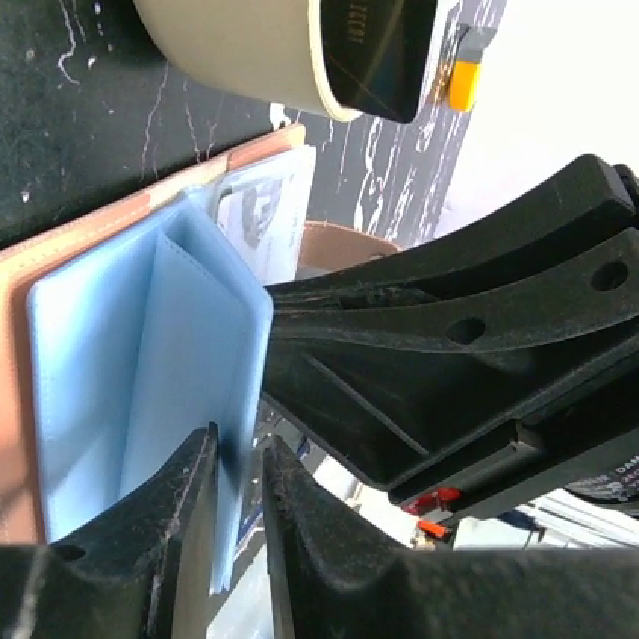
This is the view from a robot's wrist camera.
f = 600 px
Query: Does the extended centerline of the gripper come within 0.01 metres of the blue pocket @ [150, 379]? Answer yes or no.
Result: No
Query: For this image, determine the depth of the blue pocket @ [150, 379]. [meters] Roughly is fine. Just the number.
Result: 0.16
